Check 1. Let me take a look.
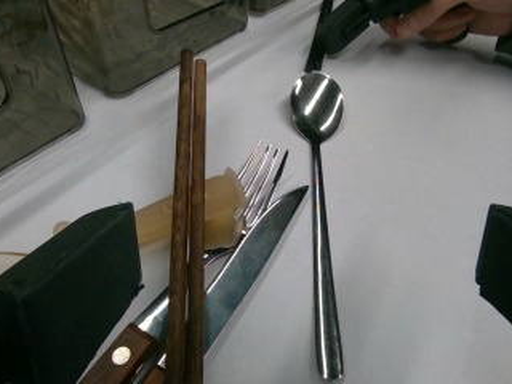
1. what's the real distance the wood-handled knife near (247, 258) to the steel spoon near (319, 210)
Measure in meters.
About 0.048 meters.
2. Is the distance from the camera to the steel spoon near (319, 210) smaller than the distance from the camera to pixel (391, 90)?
Yes.
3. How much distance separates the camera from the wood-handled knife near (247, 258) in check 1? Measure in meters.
About 0.155 meters.
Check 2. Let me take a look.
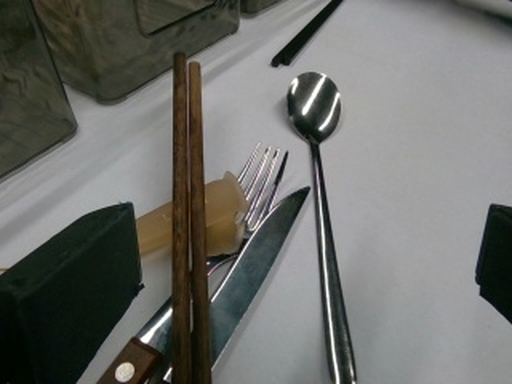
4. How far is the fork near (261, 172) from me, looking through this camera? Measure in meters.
About 0.193 meters.
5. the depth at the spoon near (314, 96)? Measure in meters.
About 0.217 meters.
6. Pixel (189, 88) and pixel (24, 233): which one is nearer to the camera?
Pixel (24, 233).
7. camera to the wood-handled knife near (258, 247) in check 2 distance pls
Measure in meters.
About 0.156 meters.
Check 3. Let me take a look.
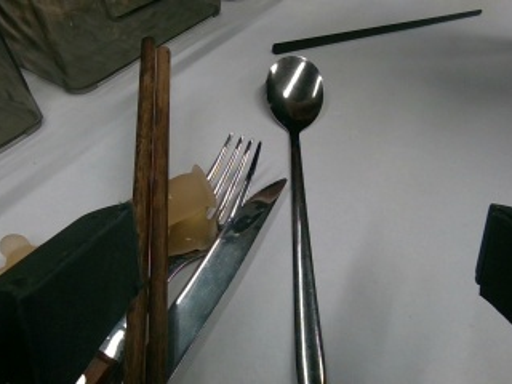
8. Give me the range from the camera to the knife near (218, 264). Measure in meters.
About 0.143 meters.
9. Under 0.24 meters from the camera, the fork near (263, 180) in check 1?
Yes.
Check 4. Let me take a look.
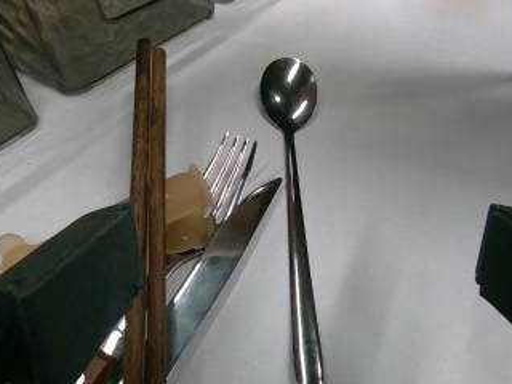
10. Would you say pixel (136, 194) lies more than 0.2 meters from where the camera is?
No.
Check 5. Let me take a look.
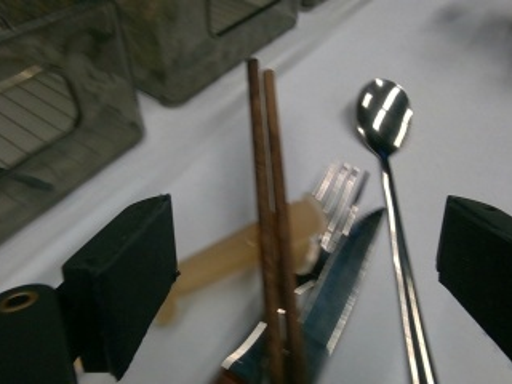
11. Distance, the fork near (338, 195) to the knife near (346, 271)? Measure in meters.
About 0.044 meters.
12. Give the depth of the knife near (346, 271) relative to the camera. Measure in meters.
About 0.151 meters.
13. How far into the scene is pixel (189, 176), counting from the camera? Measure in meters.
About 0.183 meters.
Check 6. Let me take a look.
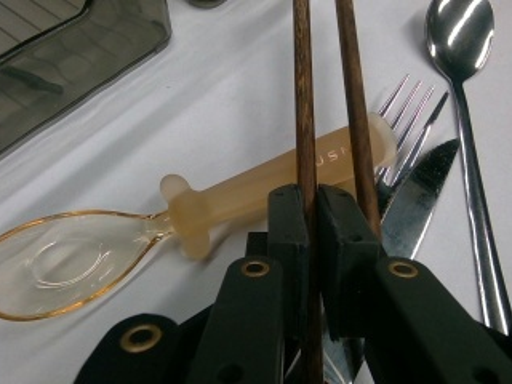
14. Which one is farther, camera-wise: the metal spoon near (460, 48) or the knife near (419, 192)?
The metal spoon.
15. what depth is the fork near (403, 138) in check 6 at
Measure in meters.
About 0.144 meters.
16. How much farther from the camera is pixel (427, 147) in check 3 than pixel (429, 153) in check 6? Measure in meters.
0.067 meters.
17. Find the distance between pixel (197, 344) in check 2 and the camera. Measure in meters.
About 0.114 meters.
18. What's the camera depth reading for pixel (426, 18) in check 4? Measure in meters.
About 0.332 meters.
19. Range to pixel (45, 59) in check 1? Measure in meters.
About 0.169 meters.
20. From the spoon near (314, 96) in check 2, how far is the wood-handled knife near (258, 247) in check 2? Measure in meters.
About 0.110 meters.
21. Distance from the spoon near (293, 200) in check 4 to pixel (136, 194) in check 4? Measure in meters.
About 0.073 meters.
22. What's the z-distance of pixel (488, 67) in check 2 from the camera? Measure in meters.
About 0.301 meters.
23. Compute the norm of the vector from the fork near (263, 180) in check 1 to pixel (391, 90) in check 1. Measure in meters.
About 0.146 meters.
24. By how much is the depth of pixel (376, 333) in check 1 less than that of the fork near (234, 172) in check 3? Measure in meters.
0.039 meters.
